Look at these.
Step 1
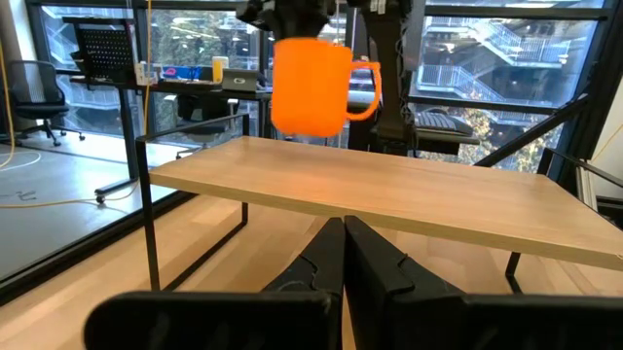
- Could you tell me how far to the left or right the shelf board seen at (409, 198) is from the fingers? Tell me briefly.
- That's 3 inches right.
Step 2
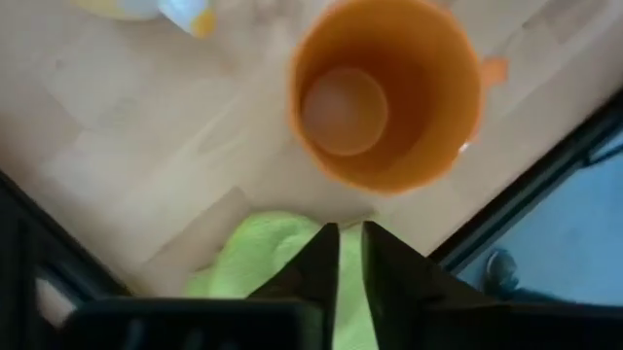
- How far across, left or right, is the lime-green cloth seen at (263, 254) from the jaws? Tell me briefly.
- Looks like 2 inches left.
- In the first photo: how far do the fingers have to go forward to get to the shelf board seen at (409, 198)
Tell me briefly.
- 6 inches ahead.
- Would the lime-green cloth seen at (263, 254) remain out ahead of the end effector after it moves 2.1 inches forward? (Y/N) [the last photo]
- Y
